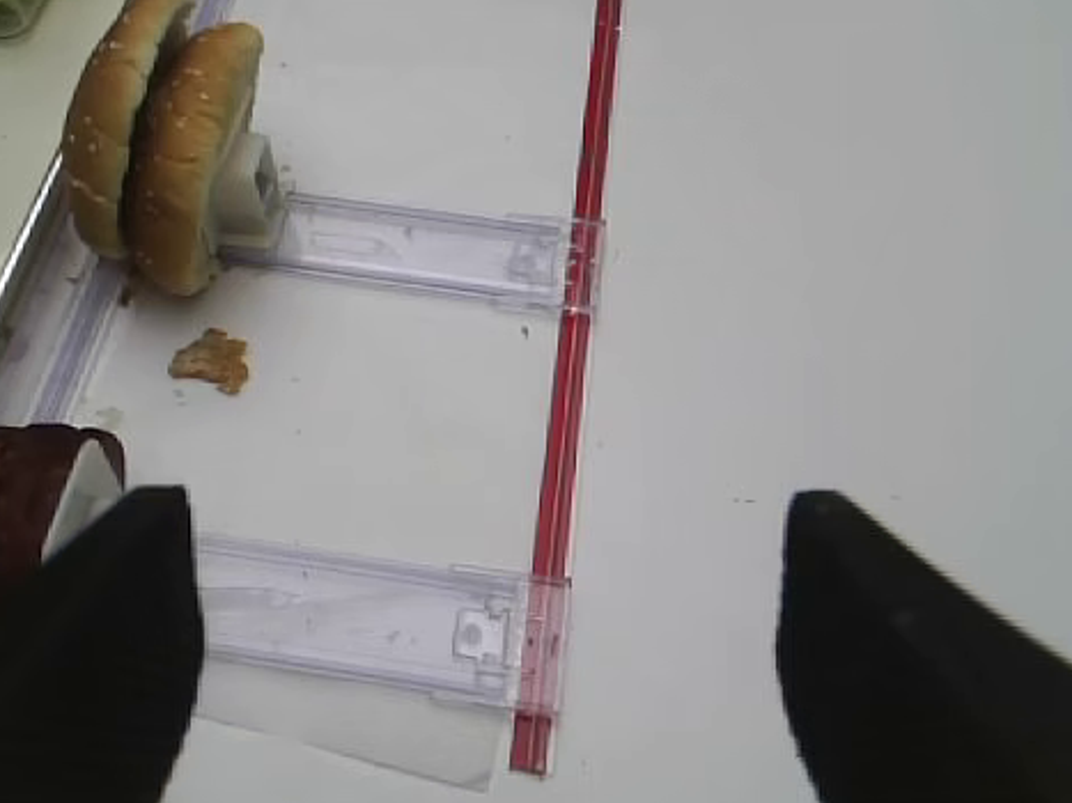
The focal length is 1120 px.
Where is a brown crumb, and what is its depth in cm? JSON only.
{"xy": [212, 359], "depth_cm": 37.4}
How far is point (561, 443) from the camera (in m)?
0.364
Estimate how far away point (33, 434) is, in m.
0.303
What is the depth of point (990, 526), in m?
0.355
